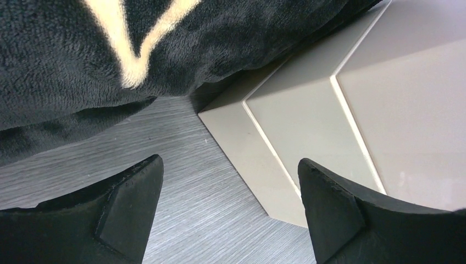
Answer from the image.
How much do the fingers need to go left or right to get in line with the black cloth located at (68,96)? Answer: left: 7.5 centimeters
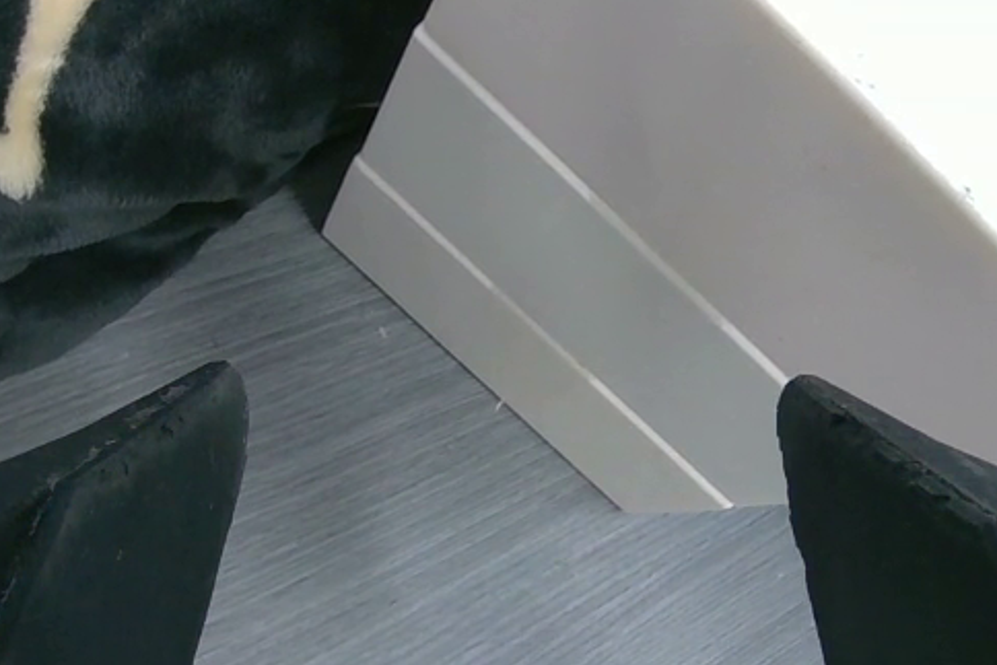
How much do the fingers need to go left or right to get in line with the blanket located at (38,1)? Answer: left: 10.0 centimeters
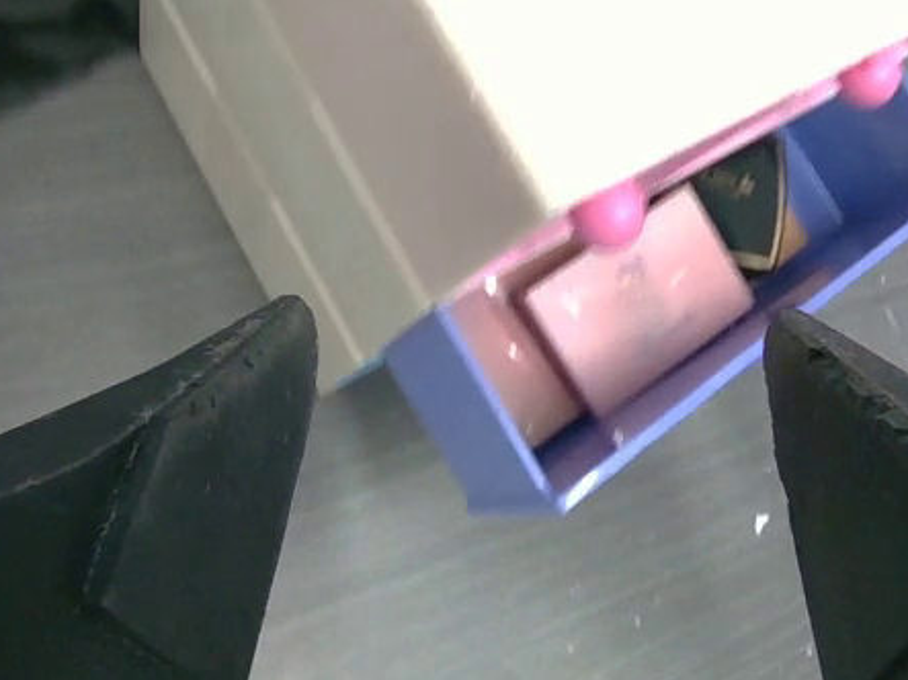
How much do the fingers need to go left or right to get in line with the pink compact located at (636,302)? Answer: right: 3.2 centimeters
